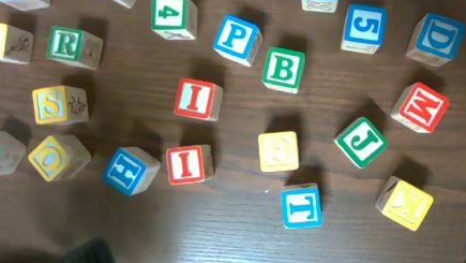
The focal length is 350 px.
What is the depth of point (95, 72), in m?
0.325
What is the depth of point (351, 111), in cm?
30.3
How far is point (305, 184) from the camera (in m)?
0.297
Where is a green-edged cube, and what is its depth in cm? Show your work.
Location: (284, 66)
Edge pixels: (279, 89), (287, 49)
Span in the image = sqrt((287 - 279)^2 + (89 - 49)^2) = 41 px
Physical span ≈ 3.3 cm
Distance = focal length * physical span / span in the image = 350 * 3.3 / 41 = 28.2 cm
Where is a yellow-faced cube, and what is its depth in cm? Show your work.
Location: (279, 157)
Edge pixels: (259, 153), (296, 150)
Span in the image = sqrt((296 - 259)^2 + (153 - 150)^2) = 37 px
Physical span ≈ 3.0 cm
Distance = focal length * physical span / span in the image = 350 * 3.0 / 37 = 28.4 cm
